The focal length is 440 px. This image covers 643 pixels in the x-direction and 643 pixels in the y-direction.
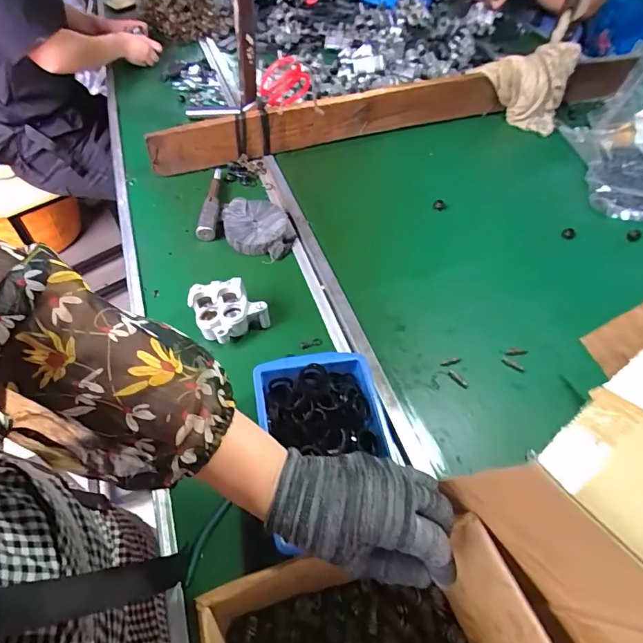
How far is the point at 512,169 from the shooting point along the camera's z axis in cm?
90.6

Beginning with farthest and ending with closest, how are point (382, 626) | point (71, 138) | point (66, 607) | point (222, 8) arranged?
1. point (222, 8)
2. point (71, 138)
3. point (382, 626)
4. point (66, 607)

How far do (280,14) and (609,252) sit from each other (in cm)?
107.6

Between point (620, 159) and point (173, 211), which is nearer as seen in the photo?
point (173, 211)

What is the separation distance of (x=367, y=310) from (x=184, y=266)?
326 millimetres

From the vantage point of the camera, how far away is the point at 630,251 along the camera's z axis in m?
0.76

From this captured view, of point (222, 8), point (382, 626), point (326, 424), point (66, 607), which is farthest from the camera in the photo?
point (222, 8)

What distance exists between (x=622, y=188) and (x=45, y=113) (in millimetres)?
1219

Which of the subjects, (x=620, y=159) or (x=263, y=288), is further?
(x=620, y=159)

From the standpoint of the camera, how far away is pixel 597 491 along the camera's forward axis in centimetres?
28.2

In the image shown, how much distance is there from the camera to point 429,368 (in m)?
0.60

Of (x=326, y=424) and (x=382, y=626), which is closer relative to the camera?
(x=382, y=626)

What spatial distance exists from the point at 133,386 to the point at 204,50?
1176 millimetres

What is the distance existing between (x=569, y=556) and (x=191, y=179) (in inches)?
29.97

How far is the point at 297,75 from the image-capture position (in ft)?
2.46

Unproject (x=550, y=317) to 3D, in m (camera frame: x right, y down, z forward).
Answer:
(0.317, -0.008, 0.655)

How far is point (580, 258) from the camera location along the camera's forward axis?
0.74 metres

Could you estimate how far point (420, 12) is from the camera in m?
1.26

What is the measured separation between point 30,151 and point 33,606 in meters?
1.11

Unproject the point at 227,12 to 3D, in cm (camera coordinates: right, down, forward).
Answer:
(-28.7, -94.2, 126.2)

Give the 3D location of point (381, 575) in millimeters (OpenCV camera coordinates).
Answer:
(40, 174, 318)

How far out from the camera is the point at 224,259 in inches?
28.53

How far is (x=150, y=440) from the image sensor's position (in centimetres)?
28.4
